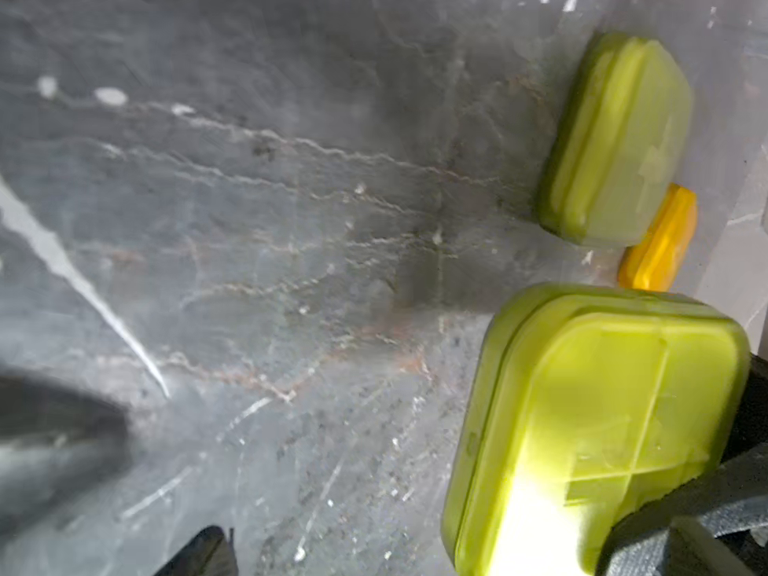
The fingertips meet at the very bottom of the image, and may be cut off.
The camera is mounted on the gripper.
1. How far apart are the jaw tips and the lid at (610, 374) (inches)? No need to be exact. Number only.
2
